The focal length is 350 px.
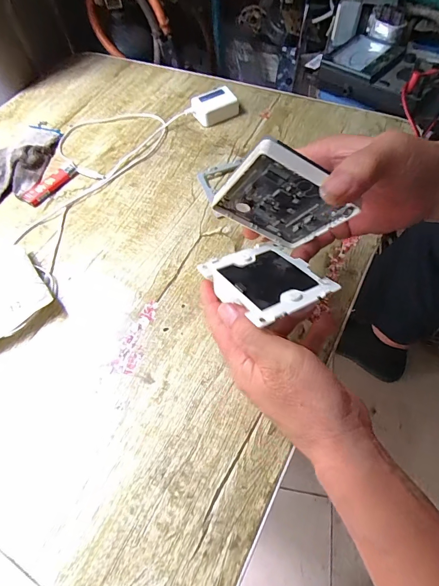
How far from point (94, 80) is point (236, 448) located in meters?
0.67

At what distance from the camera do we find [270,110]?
0.55 metres

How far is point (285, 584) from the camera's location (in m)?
0.61

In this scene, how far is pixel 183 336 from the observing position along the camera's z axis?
362 millimetres

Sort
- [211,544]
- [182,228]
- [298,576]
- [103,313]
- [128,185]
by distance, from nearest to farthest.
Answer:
1. [211,544]
2. [103,313]
3. [182,228]
4. [128,185]
5. [298,576]

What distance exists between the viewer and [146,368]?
1.140 ft

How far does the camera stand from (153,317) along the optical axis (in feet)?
1.23

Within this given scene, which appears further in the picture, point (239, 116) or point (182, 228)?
point (239, 116)

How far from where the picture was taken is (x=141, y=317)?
377 millimetres

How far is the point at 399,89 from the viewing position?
51.4 centimetres

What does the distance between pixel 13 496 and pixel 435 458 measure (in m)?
0.77

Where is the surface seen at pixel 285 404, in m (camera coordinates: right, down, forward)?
(0.044, 0.074, 0.230)

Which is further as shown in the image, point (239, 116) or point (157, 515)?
point (239, 116)

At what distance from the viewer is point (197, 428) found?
0.32m

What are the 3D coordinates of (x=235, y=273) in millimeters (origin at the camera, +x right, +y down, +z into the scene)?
(13, -16, 283)

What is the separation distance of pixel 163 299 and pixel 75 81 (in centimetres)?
51.8

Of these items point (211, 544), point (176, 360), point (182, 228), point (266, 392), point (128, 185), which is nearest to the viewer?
point (266, 392)

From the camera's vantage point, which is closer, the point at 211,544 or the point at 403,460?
the point at 211,544

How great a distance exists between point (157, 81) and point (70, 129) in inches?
7.19

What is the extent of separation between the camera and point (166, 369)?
34.6cm

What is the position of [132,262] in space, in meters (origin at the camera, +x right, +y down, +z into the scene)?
(-0.104, -0.036, 0.415)

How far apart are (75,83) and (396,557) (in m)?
0.79

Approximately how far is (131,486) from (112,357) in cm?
12.1
